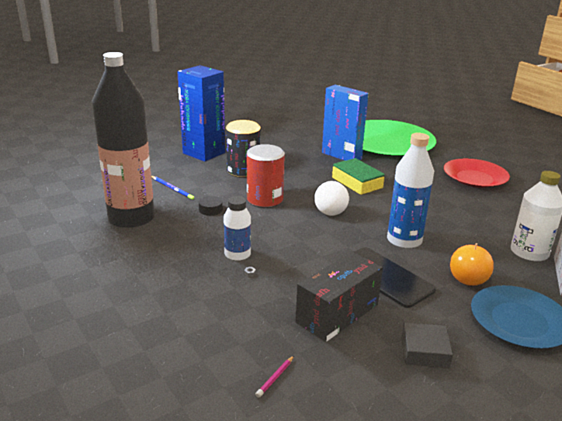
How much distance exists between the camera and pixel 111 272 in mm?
972

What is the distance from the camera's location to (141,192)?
1079mm

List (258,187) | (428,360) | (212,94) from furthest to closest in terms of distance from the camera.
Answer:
(212,94), (258,187), (428,360)

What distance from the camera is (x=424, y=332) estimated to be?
2.699ft

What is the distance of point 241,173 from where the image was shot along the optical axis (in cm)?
129.2

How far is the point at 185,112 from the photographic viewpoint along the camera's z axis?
134.7 cm

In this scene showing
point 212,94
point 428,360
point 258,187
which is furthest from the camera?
point 212,94

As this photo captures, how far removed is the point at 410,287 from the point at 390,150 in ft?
1.897

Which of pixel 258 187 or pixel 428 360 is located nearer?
pixel 428 360

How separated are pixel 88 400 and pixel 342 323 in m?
0.358

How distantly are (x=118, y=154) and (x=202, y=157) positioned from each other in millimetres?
356

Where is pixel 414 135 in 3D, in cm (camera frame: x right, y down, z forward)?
(22.8, -12.8, 99.6)

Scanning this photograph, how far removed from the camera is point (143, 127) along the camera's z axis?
1037 mm

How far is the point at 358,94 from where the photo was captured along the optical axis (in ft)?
4.320

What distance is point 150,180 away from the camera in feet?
3.594

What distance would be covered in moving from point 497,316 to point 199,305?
1.501ft

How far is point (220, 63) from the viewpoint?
6.996 feet

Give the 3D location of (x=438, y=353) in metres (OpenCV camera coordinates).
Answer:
(0.212, 0.194, 0.785)

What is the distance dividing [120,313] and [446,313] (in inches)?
19.53

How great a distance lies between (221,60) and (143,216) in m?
1.199

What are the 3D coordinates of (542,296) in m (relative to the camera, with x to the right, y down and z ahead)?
(0.414, 0.136, 0.920)

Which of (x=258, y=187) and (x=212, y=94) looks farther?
(x=212, y=94)
